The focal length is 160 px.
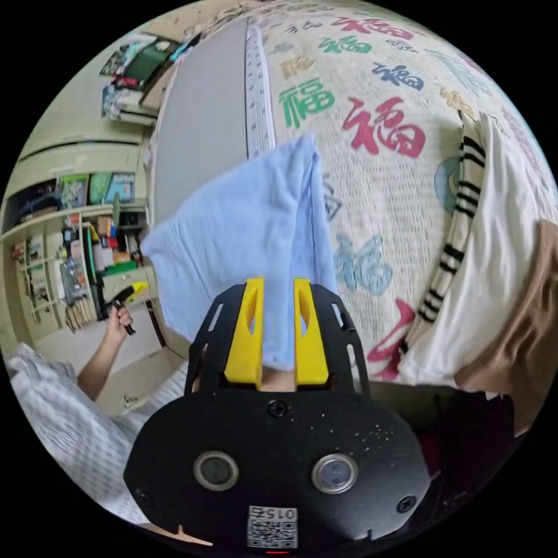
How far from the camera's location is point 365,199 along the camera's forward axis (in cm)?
18.9

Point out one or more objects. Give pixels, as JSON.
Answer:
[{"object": "light blue long sleeve", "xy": [244, 232]}, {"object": "striped garment", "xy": [459, 232]}, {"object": "bed cover", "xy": [378, 128]}]

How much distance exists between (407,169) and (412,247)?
0.110 m

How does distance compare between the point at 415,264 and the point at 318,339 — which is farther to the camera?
the point at 415,264

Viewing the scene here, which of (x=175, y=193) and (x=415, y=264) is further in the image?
(x=175, y=193)

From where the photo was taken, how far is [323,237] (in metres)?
0.222

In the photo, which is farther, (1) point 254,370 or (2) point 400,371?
(2) point 400,371

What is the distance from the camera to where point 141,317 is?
2.264 m

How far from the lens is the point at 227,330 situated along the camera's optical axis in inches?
3.08

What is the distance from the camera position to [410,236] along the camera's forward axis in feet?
0.571

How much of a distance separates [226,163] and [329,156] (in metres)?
0.200

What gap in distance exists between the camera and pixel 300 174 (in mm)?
204

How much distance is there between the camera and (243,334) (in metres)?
0.077

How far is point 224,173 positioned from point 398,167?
0.990ft

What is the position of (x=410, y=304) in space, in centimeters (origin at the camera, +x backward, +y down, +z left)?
(-19.5, 3.0, -19.3)

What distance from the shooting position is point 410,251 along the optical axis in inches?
7.06

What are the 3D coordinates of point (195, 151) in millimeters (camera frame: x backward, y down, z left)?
(-294, -334, 213)

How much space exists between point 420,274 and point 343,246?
0.122 metres
